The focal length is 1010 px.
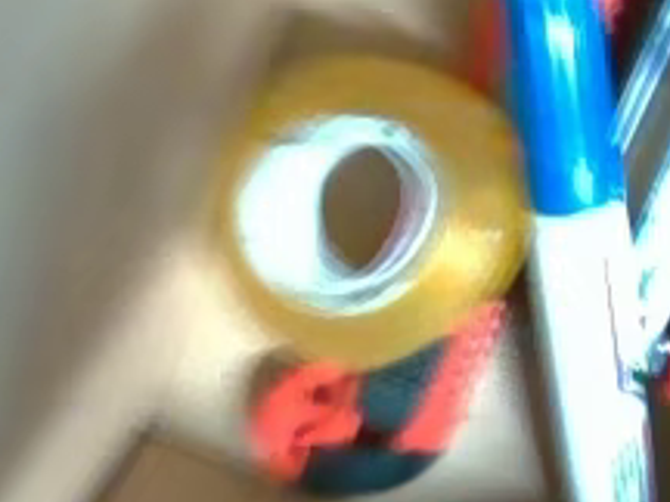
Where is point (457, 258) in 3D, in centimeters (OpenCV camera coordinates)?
(2.1, 0.1, 17.9)

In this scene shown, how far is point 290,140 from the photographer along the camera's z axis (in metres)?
0.183

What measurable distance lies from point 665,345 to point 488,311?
3.3cm

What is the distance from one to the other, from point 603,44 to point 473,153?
0.028 metres

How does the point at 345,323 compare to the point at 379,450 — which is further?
the point at 379,450

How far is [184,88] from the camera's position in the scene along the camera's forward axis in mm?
204

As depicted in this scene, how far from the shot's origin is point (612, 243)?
181 millimetres

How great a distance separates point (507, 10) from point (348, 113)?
0.032 meters

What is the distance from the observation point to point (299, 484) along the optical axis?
22.4cm

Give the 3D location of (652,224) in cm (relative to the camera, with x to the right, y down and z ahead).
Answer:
(5.8, -0.5, 18.7)

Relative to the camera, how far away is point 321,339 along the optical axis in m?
0.190

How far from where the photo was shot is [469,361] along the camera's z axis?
0.207 meters

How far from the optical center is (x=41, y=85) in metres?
0.207

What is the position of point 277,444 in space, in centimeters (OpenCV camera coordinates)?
(-1.3, 4.1, 21.9)

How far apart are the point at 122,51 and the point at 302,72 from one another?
44mm

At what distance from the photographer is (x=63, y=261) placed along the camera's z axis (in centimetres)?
21.9

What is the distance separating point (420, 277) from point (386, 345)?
1.6cm

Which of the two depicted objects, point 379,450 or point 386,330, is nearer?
point 386,330

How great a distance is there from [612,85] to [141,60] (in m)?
0.092

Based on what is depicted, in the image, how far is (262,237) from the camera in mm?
187
